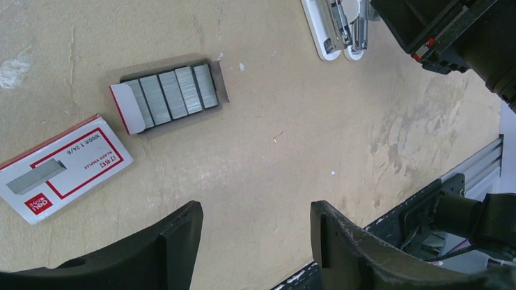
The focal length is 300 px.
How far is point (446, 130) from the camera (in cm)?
50.9
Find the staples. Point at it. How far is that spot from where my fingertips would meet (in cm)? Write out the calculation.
Where the fingertips would meet: at (259, 207), depth ≈ 14.8 cm
Staples: at (167, 97), depth ≈ 22.2 cm
Ahead = object depth - fingertip depth = 22.2 - 14.8 = 7.4 cm
Right of the fingertips ≈ -7.3 cm
Down from the fingertips ≈ -6.9 cm
Total distance = sqrt(ahead^2 + right^2 + down^2) = sqrt(7.4^2 + (-7.3)^2 + (-6.9)^2) = 12.5 cm
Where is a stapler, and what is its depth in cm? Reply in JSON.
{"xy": [326, 25], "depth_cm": 29.9}
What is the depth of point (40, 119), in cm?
18.5
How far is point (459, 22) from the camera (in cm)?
21.2
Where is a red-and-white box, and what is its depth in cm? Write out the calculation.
Position in the image: (59, 168)
Edge pixels: (44, 142), (75, 198)
Span in the image = sqrt((75 - 44)^2 + (198 - 142)^2) = 64 px
Real span ≈ 3.8 cm
Distance = focal length * real span / span in the image = 300 * 3.8 / 64 = 17.8 cm
